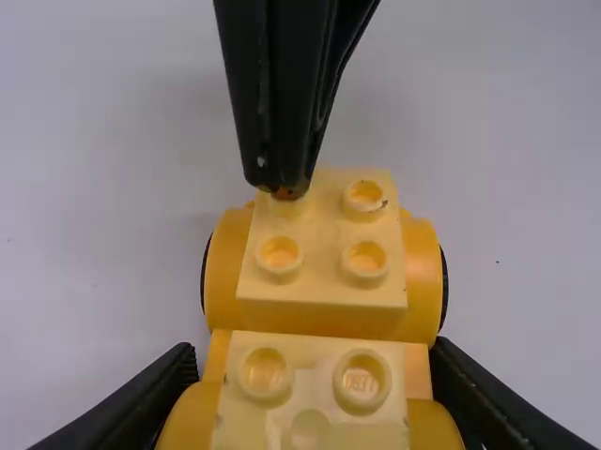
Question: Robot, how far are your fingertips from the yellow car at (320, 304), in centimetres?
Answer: roughly 3.3 centimetres

